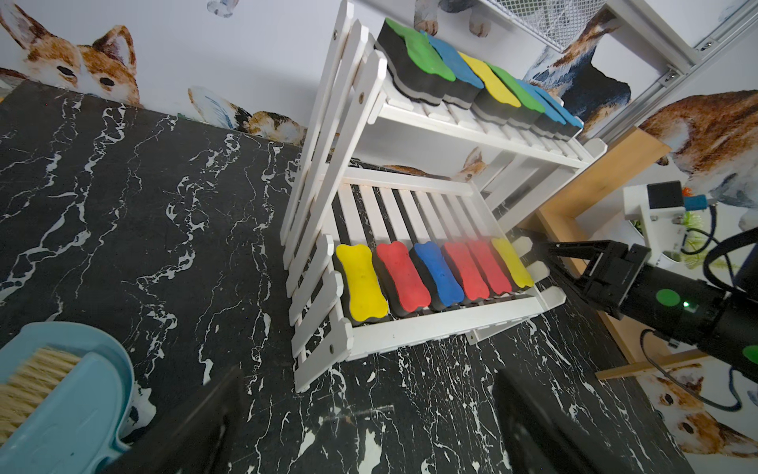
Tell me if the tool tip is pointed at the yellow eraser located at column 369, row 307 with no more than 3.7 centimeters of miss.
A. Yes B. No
B
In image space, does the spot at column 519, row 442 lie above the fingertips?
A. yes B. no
B
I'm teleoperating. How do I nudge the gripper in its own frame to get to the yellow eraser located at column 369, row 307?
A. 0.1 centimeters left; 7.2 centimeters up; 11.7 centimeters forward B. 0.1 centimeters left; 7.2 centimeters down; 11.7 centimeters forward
B
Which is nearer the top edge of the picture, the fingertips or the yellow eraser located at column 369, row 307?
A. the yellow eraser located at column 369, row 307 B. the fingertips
A
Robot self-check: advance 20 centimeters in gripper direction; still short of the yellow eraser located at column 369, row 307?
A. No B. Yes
A
